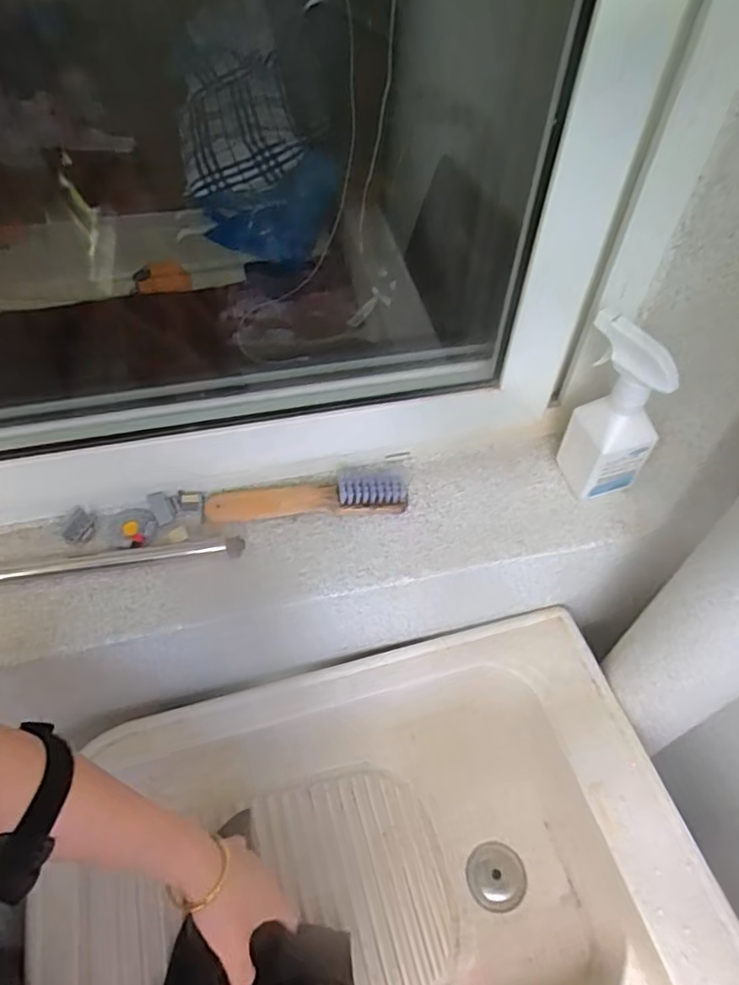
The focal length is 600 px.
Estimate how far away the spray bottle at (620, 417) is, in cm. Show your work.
Edge pixels: (633, 323), (583, 499)
Actual size ≈ 17.3 cm
Size in the image = √((633 − 583)² + (499 − 323)²) = 183 px
Depth = focal length × actual size / size in the image = 600 × 17.3 / 183 = 56.7 cm
